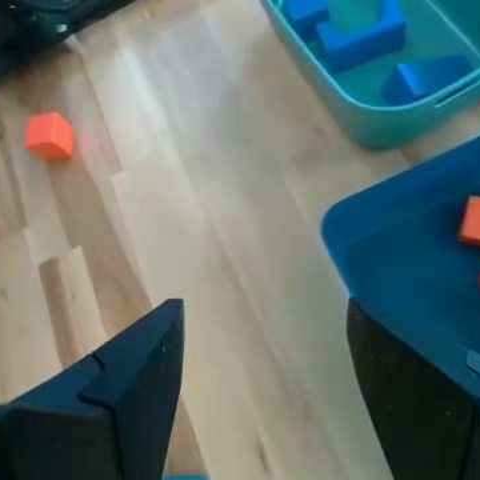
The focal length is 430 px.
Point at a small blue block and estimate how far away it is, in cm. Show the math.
Pixel: (422, 78)
Edges: (382, 89), (470, 67)
Apparent span = √((470 − 382)² + (89 − 67)²) = 91 px
Real span ≈ 6.4 cm
Depth = focal length × real span / apparent span = 430 × 6.4 / 91 = 30.2 cm
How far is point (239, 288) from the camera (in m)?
0.328
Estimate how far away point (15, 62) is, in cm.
41.9
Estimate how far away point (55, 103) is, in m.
0.420
